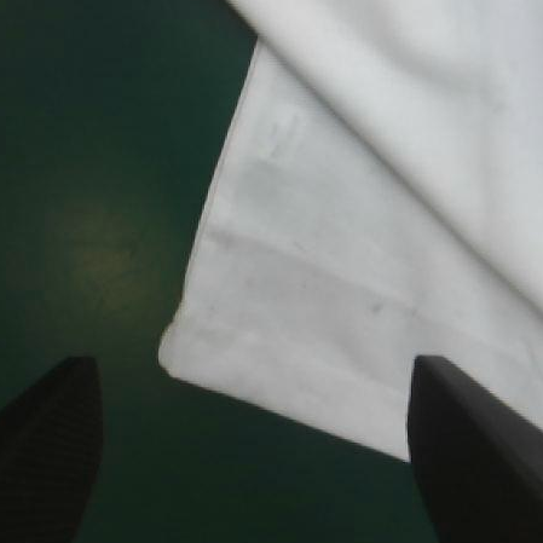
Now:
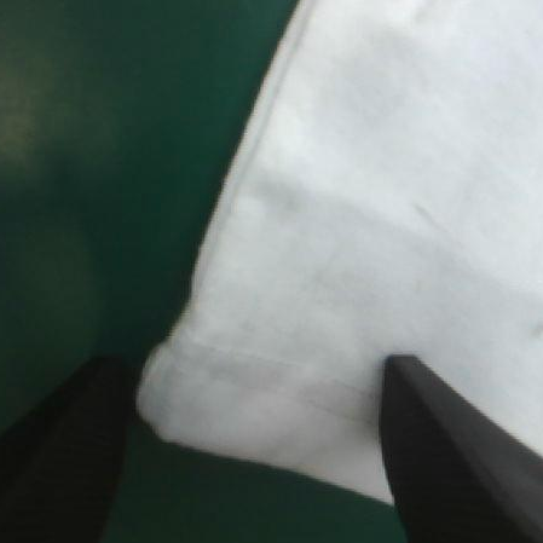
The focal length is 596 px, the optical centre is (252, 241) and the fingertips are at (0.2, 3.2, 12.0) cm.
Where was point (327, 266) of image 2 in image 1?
[252, 276]
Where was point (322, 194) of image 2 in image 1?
[244, 237]
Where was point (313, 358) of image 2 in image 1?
[251, 328]
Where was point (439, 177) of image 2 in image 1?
[302, 226]
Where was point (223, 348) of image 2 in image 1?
[200, 321]
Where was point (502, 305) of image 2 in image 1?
[350, 294]
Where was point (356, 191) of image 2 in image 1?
[261, 235]
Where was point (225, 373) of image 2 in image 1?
[202, 336]
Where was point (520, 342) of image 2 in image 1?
[367, 317]
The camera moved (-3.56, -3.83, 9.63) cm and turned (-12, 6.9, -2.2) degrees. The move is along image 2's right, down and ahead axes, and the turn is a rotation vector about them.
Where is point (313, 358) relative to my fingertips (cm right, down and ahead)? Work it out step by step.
Same point in image 1: (251, 328)
Lens distortion: small
Corrected for the turn = (251, 328) rotated by (12, -6.9, 2.2) degrees = (178, 201)
Shift in y = 201 − 358 = -157 px
Pixels from centre = 201 − 241 = -40 px
Depth = (focal length × move down − pixels from centre × move ahead) / shift = (596 × (-3.83) − (-40) × 9.63) / (-157) = (-2282.68 − (-385.2)) / (-157) = -1897.48 / (-157) = 12.1 cm
Right of the camera = (x − centre x) × depth / focal length = (313 − 252) × 12.1 / 596 = 1.2 cm
Down from the camera = (y − centre y) × depth / focal length = (358 − 241) × 12.1 / 596 = 2.4 cm
Offset = (right, down, depth) − fingertips = (1.2, 2.4, 12.1) − (0.2, 3.2, 12.0) = (1.0, -0.8, 0.1) cm
Between the fingers? yes
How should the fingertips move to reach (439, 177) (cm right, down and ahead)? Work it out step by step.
Same point in image 1: (302, 226)
Lens distortion: small
Corrected for the turn = (302, 226) rotated by (12, -6.9, 2.2) degrees = (233, 99)
Shift in x = 233 − 439 = -206 px
Pixels from centre = 233 − 252 = -19 px
Depth = (focal length × move right − pixels from centre × move ahead) / shift = (596 × (-3.56) − (-19) × 9.63) / (-206) = (-2121.76 − (-182.97)) / (-206) = -1938.79 / (-206) = 9.4 cm
Right of the camera = (x − centre x) × depth / focal length = (439 − 252) × 9.4 / 596 = 2.9 cm
Down from the camera = (y − centre y) × depth / focal length = (177 − 241) × 9.4 / 596 = -1.0 cm
Offset = (right, down, depth) − fingertips = (2.9, -1.0, 9.4) − (0.2, 3.2, 12.0) = (2.7, -4.2, -2.6) cm
Between the fingers? no
